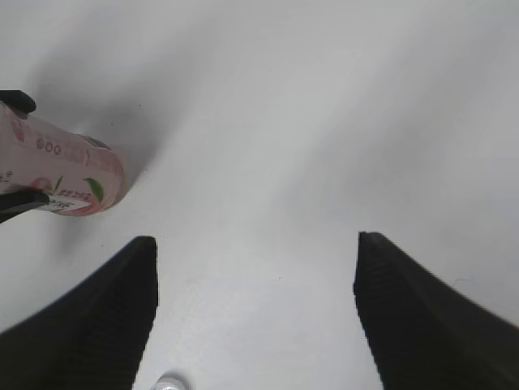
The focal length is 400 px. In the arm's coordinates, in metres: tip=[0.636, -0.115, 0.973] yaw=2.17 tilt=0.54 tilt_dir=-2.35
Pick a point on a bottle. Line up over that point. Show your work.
Bottle: at (45, 158)
Spot straight below the gripper: (280, 238)
Offset right in the image ≈ -0.135 m
Offset up in the image ≈ 0.050 m
Image right, in the arm's axes = (cos(yaw), sin(yaw)) = (cos(2.17), sin(2.17)) = (-0.564, 0.826)
Image up, in the arm's axes = (-sin(yaw), cos(yaw)) = (-0.826, -0.564)
Move = offset right × image right + offset up × image up = -0.135 × (-0.564, 0.826) + 0.050 × (-0.826, -0.564) = (0.035, -0.140) m
New position = tip + move = (0.636, -0.115) + (0.035, -0.140) = (0.671, -0.255) m
Distance to move = √(0.035² + (-0.140)²) = 0.144 m
Already lined up (within 0.02 m)? 0.144 ≥ 0.02, so no
